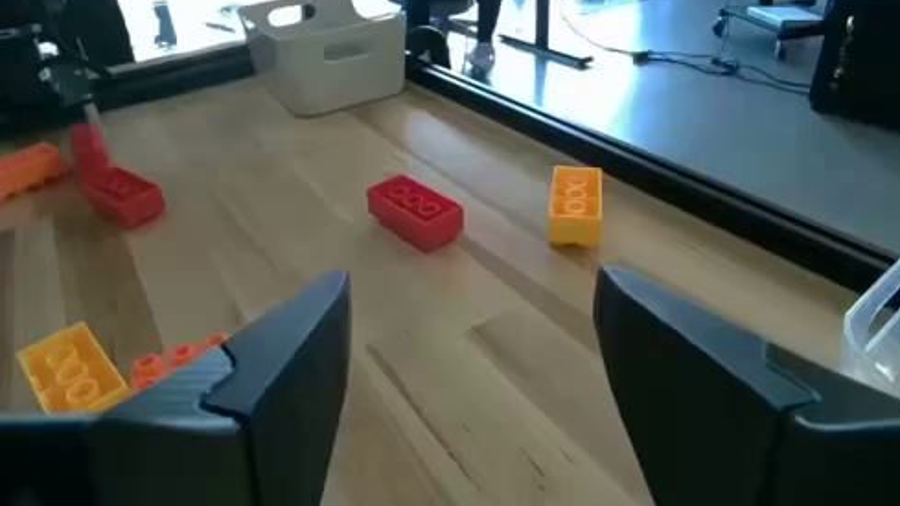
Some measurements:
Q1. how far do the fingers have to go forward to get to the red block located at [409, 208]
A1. 25.9 cm

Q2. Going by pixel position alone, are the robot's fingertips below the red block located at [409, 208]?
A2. yes

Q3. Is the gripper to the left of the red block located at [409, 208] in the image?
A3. no

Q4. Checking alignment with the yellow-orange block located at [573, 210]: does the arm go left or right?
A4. right

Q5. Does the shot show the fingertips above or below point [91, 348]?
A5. above

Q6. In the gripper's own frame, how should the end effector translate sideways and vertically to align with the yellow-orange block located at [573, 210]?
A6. right by 8.1 cm; down by 8.3 cm

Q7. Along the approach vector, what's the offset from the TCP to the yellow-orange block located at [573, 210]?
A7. 24.3 cm

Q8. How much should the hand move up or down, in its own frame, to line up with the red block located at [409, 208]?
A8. down by 8.8 cm

